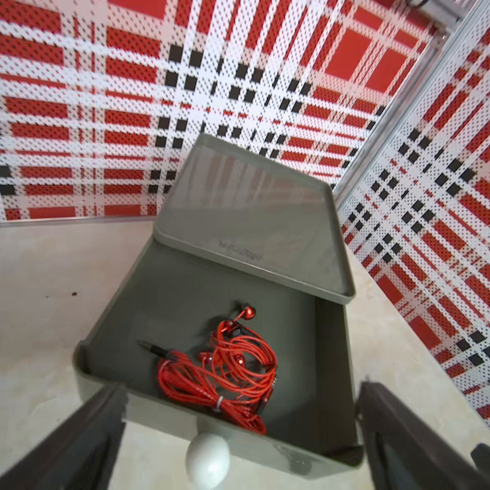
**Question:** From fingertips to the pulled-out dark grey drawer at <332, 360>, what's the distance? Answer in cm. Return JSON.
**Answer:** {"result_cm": 18.0}

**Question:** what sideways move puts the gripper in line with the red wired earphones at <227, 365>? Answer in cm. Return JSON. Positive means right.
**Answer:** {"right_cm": -1.1}

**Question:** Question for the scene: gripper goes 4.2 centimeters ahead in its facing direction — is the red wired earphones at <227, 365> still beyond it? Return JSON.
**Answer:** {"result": true}

